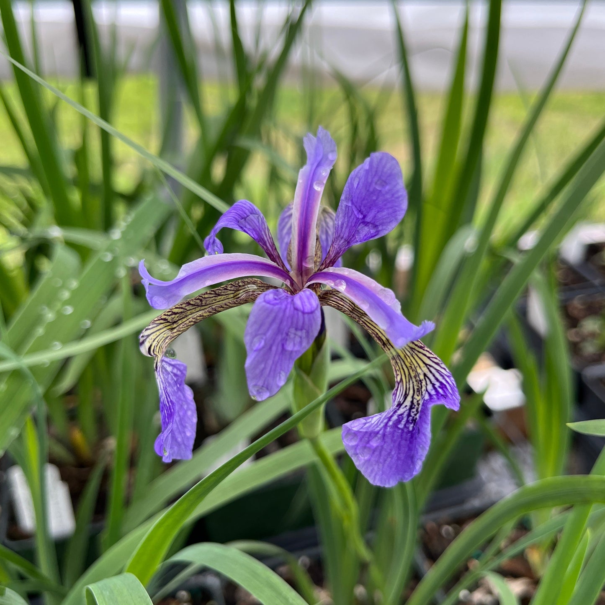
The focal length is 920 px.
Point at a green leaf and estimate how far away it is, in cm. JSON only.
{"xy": [210, 482], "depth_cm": 21.4}
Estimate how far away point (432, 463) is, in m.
0.325
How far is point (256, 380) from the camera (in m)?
0.201
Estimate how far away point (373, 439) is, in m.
0.217
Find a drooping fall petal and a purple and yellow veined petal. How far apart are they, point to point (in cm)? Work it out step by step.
Drooping fall petal: at (279, 338), depth ~ 20.3 cm
Purple and yellow veined petal: at (408, 409), depth ~ 21.8 cm
Gap in the image plane ~ 3.5 cm
Depth gap = 21.8 - 20.3 = 1.5 cm
Straight-line distance = sqrt(gap in the image plane**2 + depth gap**2) = sqrt(3.5**2 + 1.5**2) = 3.8 cm
